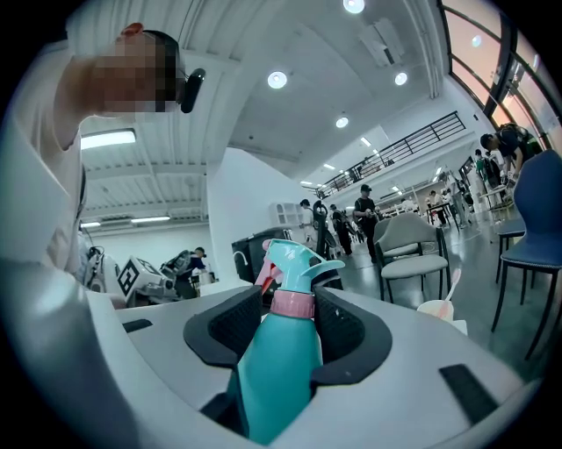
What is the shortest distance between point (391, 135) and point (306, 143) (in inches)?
158.96

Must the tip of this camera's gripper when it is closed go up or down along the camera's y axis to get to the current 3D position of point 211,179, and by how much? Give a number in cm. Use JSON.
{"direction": "up", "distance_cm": 76.1}

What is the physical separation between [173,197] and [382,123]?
829.6 cm

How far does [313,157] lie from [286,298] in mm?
7603

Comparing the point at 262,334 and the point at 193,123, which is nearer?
the point at 262,334

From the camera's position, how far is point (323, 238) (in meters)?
1.149

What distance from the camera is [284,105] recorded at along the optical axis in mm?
3915

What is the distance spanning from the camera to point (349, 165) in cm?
665.4

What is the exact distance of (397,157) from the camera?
3.973 metres

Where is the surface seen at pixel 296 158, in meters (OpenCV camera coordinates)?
(0.534, -3.660, 7.050)

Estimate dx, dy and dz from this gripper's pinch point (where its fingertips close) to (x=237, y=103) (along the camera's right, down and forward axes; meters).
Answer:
(-0.531, -1.363, 0.998)

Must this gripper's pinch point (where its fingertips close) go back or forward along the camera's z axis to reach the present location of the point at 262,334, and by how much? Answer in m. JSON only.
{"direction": "back", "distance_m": 0.029}

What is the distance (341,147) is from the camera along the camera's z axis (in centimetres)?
566.6

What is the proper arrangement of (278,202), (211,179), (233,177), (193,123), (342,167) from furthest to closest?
(342,167), (278,202), (233,177), (211,179), (193,123)

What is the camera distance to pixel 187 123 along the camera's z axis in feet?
4.223

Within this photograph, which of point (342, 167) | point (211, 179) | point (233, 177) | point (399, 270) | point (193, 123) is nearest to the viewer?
point (399, 270)

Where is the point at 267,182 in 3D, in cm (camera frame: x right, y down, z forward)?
(-54.2, -112.1, 358.7)

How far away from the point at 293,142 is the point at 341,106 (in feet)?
8.866

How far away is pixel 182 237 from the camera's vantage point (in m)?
3.476

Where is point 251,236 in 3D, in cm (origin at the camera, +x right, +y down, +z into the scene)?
(-49.1, 18.6, 180.7)

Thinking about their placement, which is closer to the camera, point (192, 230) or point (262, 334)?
point (262, 334)

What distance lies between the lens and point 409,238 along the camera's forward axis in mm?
855

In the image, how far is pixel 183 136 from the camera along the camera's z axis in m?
1.455

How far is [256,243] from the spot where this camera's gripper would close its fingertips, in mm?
1786

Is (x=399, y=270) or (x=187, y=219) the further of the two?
(x=187, y=219)

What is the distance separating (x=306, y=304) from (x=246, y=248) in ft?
7.092

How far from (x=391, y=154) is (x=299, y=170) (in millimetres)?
4722
